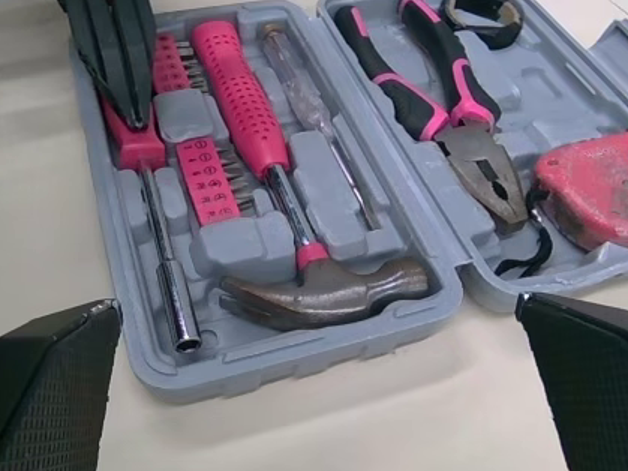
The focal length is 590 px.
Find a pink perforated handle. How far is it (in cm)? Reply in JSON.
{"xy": [258, 141], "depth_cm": 25.3}
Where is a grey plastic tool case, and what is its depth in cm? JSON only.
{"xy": [562, 93], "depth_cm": 28.9}
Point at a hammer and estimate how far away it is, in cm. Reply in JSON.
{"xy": [328, 294], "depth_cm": 21.1}
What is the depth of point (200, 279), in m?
0.22
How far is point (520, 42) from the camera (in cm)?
31.6
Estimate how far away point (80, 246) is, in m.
0.24
